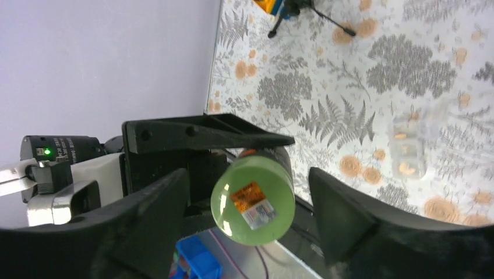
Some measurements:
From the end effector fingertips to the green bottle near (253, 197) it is 0.6 in.
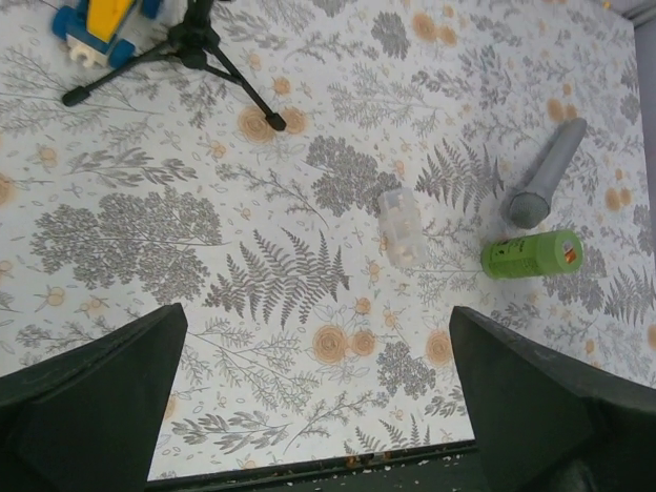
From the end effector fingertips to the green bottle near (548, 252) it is 17.0 in.
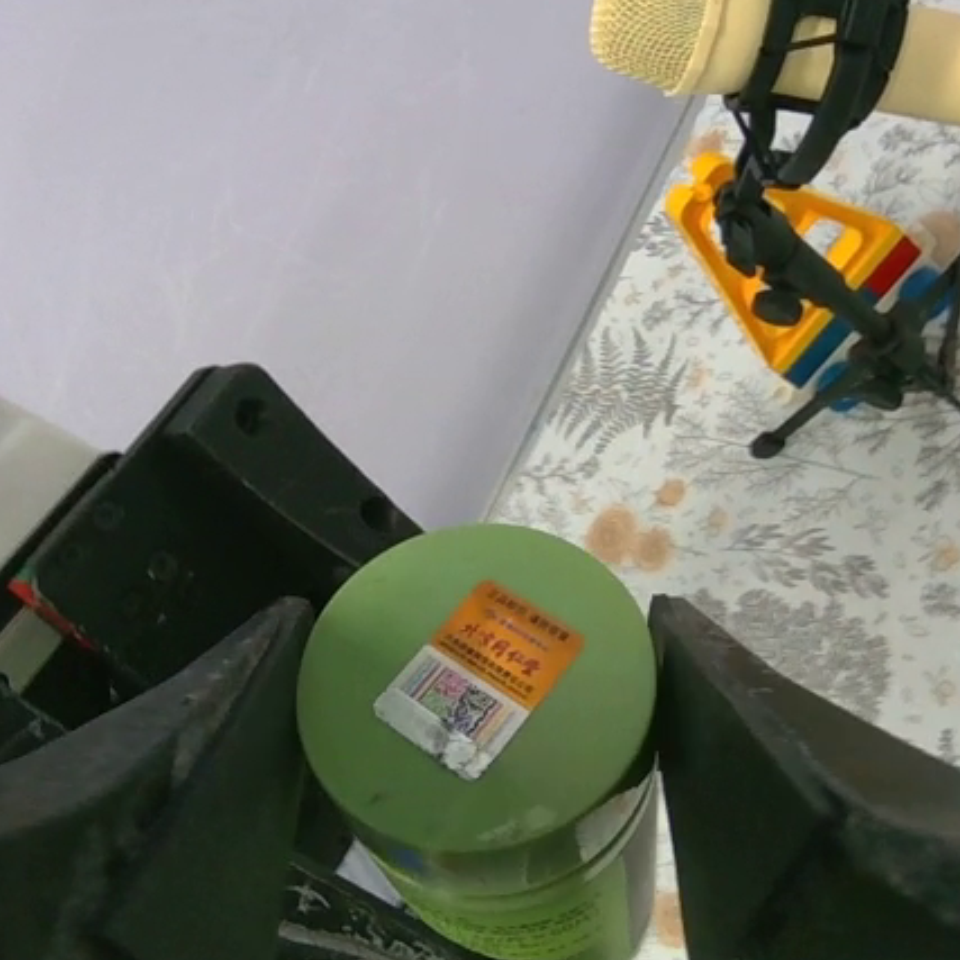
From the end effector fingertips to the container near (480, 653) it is 0.7 in.
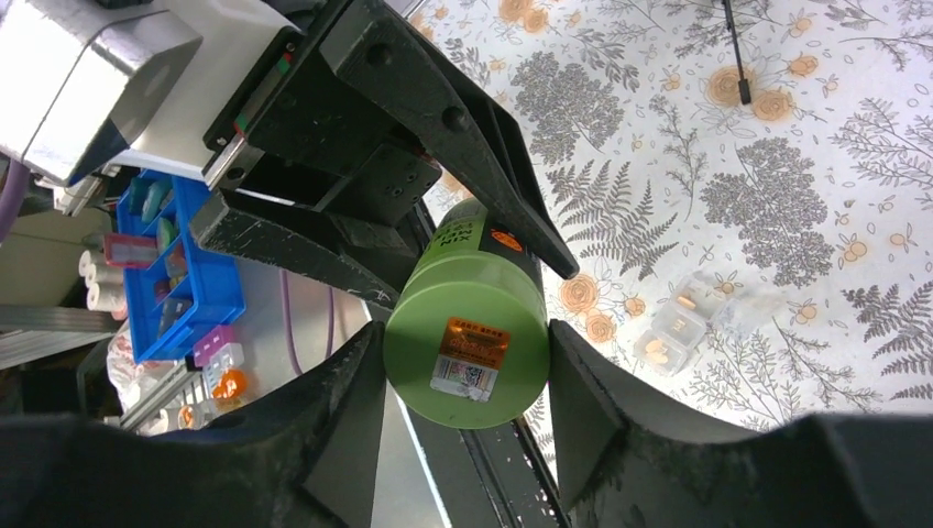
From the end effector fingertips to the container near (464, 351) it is 0.6 in.
